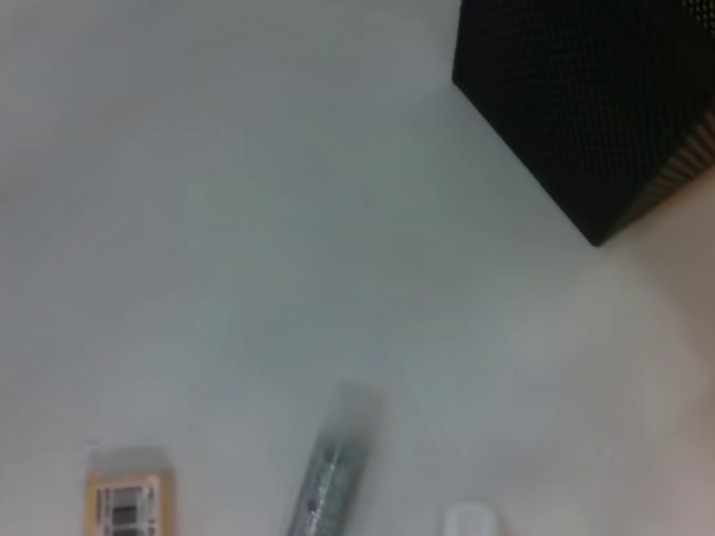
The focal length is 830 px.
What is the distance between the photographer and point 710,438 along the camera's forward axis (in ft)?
0.766

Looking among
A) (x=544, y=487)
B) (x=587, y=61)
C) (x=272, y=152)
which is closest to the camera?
(x=587, y=61)

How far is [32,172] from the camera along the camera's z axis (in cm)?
26.5

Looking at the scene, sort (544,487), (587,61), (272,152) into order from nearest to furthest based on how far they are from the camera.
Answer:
(587,61)
(544,487)
(272,152)

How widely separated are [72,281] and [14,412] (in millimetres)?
41

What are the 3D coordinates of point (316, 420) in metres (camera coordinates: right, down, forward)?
(-0.012, 0.044, 0.240)

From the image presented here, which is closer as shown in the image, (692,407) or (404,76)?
(692,407)

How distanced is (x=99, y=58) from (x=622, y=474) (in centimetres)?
20.5

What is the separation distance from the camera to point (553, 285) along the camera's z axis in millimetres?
247

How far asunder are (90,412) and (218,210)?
0.070 meters

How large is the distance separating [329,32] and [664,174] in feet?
0.405

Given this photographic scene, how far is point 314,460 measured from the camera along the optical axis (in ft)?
0.754

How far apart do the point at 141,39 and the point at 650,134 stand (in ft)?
0.560

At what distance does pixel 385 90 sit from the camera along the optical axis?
0.873ft

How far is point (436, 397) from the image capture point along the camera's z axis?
0.240 m

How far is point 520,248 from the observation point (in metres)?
0.250

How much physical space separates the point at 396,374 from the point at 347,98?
3.52 inches

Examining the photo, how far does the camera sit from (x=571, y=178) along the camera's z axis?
0.231m

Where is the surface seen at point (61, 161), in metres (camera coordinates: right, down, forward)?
(-0.093, -0.033, 0.265)

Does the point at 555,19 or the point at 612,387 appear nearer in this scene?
the point at 555,19

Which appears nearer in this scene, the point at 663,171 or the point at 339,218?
the point at 663,171

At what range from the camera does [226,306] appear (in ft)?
0.821

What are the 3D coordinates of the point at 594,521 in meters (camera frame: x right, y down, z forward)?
(0.065, 0.069, 0.229)
